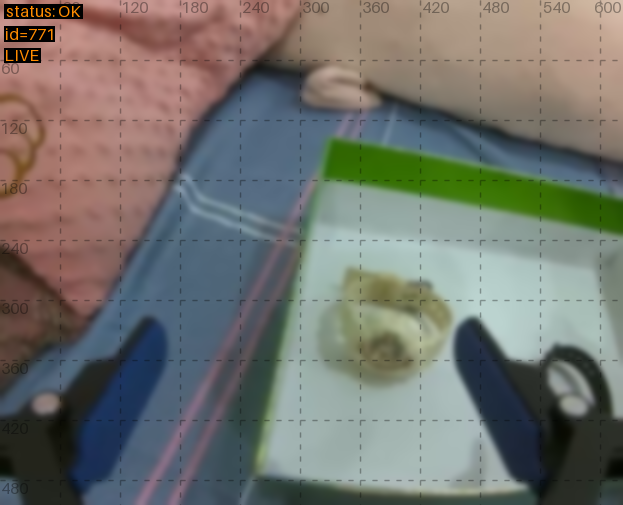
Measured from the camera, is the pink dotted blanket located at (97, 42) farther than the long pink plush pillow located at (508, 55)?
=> no
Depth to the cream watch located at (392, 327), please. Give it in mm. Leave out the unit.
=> 205
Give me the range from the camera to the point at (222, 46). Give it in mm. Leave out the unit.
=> 341
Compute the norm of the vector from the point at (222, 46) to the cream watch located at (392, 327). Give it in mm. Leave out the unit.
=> 295
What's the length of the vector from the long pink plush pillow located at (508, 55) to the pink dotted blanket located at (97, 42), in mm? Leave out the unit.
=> 382
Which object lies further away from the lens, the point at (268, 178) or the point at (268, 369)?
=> point at (268, 178)
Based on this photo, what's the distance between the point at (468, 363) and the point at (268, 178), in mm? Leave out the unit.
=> 261
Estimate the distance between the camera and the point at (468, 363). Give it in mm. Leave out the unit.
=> 106
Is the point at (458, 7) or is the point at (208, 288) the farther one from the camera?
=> point at (458, 7)
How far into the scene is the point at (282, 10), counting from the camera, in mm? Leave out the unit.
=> 374
